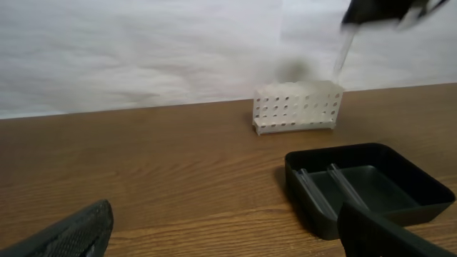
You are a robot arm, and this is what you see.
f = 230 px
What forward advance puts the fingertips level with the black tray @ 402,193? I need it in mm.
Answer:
approx. 199 mm
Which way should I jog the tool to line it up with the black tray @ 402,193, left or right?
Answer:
right
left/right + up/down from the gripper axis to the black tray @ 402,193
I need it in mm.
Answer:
259 mm right / 163 mm down
